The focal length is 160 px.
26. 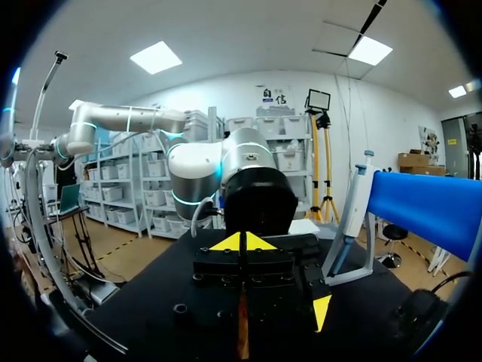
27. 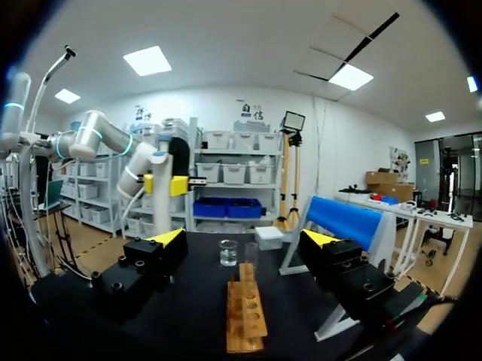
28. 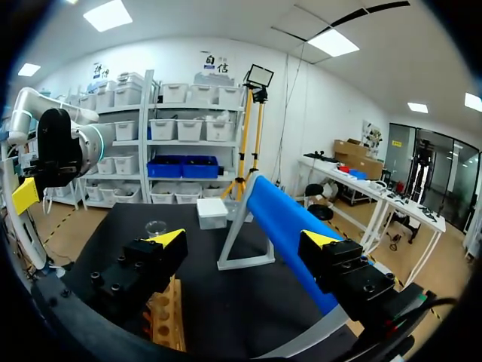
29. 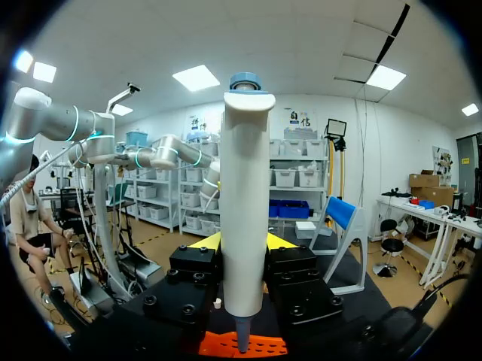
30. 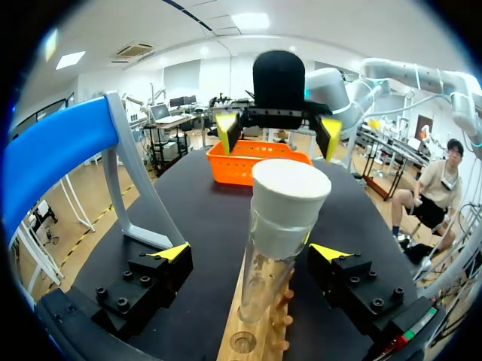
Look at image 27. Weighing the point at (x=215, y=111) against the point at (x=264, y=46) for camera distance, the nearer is the point at (x=264, y=46).
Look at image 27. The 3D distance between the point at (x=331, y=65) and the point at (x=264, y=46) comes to 98.7 cm.
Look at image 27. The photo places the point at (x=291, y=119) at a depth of 173.0 cm.
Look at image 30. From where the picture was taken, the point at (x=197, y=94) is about 470.5 cm away.
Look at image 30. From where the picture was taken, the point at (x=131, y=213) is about 32.1 cm away.
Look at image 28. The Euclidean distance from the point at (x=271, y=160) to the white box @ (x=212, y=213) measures 216.5 cm.
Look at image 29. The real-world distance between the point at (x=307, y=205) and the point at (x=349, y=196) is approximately 89.2 cm.
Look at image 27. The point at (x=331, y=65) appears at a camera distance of 158.2 cm.
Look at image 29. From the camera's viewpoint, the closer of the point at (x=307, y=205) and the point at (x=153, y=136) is the point at (x=307, y=205).
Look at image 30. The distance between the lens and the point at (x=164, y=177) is 47.5 cm.
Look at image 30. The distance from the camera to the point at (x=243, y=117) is 19.2 cm.
